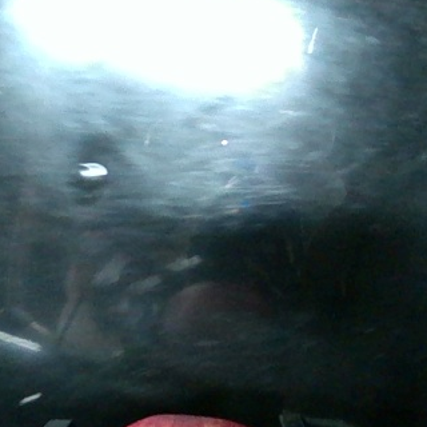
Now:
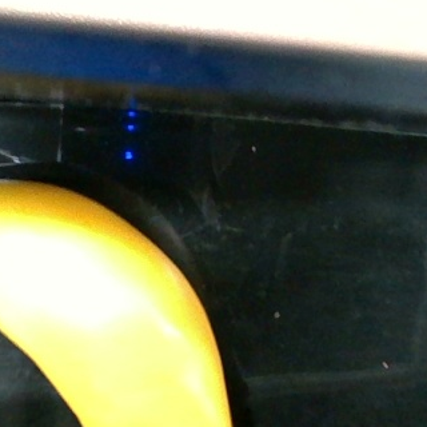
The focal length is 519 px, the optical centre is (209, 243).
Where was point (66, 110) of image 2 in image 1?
out of view
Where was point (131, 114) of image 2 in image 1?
out of view
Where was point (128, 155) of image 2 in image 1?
out of view
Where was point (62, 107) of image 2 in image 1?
out of view
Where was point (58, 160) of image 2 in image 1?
out of view
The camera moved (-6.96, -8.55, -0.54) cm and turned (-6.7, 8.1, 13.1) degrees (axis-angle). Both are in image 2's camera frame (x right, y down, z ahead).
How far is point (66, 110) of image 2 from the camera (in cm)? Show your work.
In image 1: out of view, so can't triangulate
Depth ≈ 12.1 cm
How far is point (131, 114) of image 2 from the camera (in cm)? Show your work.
In image 1: out of view, so can't triangulate
Depth ≈ 12.4 cm
